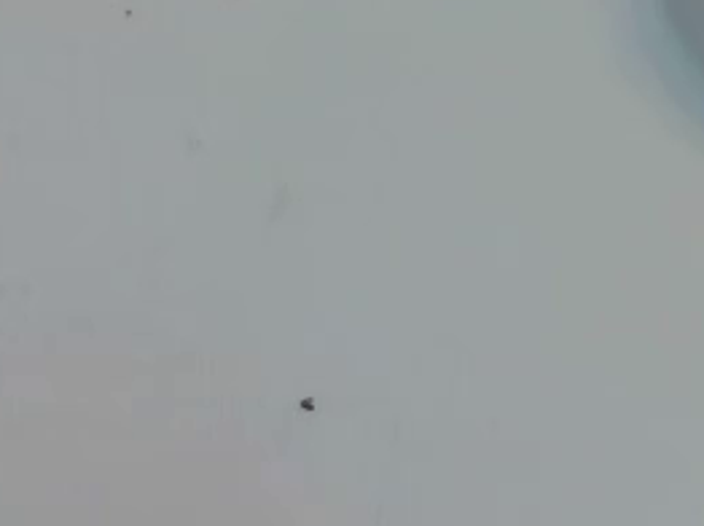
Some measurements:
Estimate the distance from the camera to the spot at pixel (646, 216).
About 32.2 cm.
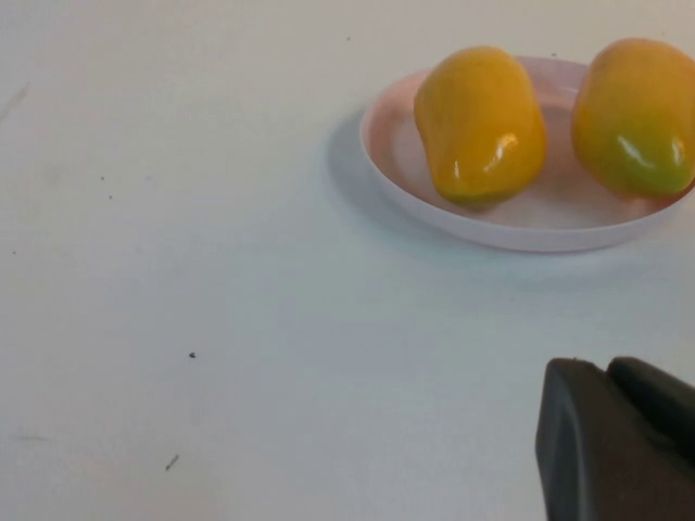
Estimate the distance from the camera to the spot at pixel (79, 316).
About 30.7 cm.
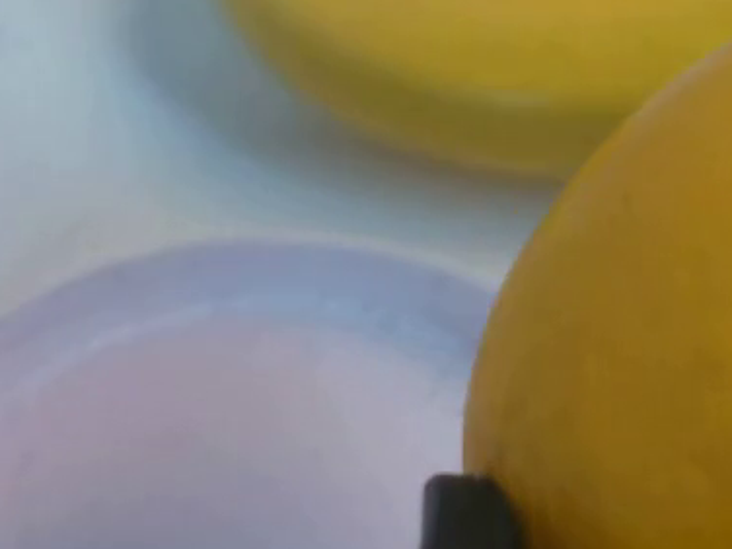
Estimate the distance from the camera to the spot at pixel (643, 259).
About 9.8 cm.
